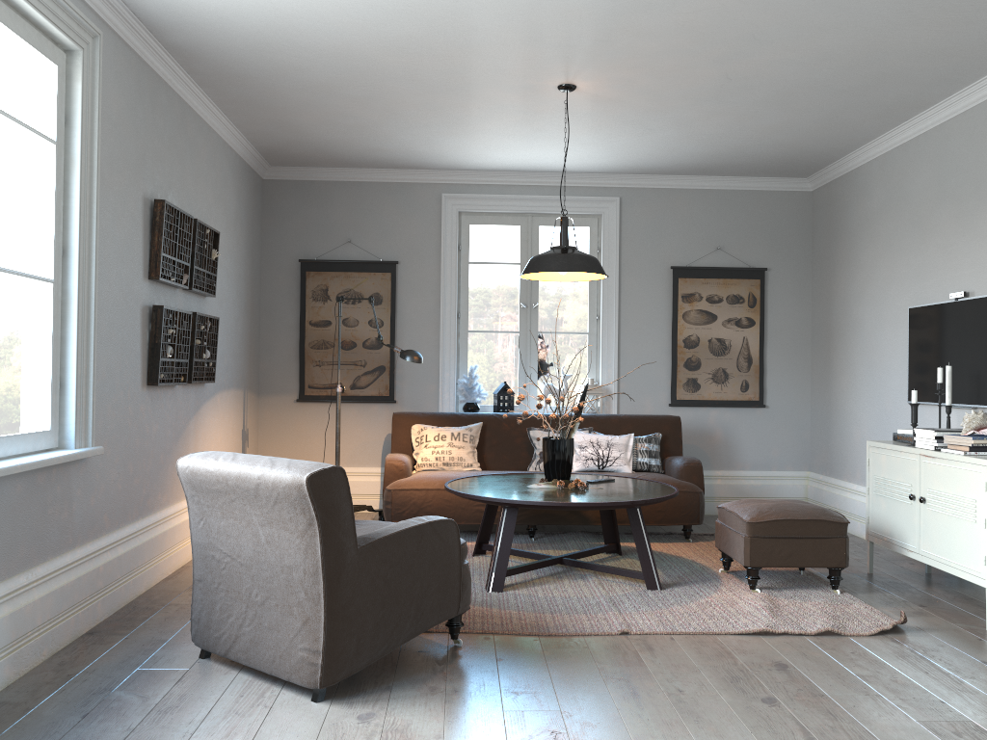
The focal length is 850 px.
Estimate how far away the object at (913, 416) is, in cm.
460.6
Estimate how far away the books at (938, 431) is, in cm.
439.8
